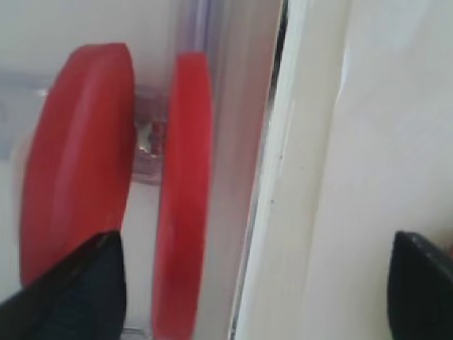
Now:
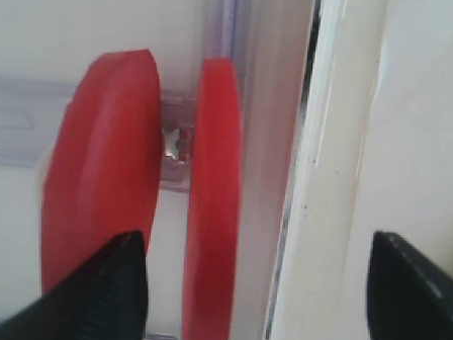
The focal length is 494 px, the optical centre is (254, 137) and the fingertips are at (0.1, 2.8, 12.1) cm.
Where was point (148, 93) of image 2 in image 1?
[123, 87]
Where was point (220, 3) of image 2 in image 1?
[194, 2]
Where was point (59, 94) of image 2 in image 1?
[32, 87]
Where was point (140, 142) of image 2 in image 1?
[114, 131]
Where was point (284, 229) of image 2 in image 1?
[251, 222]
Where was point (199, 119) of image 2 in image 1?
[172, 108]
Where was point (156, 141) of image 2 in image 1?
[129, 134]
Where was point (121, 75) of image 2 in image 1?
[99, 65]
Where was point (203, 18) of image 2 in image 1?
[177, 17]
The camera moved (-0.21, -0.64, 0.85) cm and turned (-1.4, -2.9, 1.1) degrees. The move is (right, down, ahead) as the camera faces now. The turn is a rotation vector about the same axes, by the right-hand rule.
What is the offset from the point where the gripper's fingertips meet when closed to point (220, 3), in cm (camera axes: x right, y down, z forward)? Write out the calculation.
In image 1: (194, 2)
Lens distortion: small, but the point shifts too little to triangulate reliably
Estimated depth ≈ 16.2 cm
Right of the camera = (x - centre x) · depth / focal length = (220 - 254) · 16.2 / 494 = -1.1 cm
Down from the camera = (y - centre y) · depth / focal length = (3 - 137) · 16.2 / 494 = -4.4 cm
From the fingertips = (right, down, depth) - fingertips = (-1.1, -4.4, 16.2) - (0.1, 2.8, 12.1) = (-1.2, -7.2, 4.1) cm
Between the fingers? no
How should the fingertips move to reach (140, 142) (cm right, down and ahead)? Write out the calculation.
In image 1: (114, 131)
Lens distortion: small
Without the rotation = (114, 131) rotated by (1.4, 2.9, -1.1) degrees = (140, 121)
Disparity in y = 121 - 142 = -21 px
Pixels from centre = 121 - 137 = -16 px
Depth = (focal length · move down - pixels from centre · move ahead) / disparity = (494 · (-0.64) - (-16) · 0.85) / (-21) = (-316.16 - (-13.6)) / (-21) = -302.56 / (-21) = 14.4 cm
Right of the camera = (x - centre x) · depth / focal length = (140 - 254) · 14.4 / 494 = -3.3 cm
Down from the camera = (y - centre y) · depth / focal length = (142 - 137) · 14.4 / 494 = 0.1 cm
From the fingertips = (right, down, depth) - fingertips = (-3.3, 0.1, 14.4) - (0.1, 2.8, 12.1) = (-3.4, -2.7, 2.3) cm
Between the fingers? no
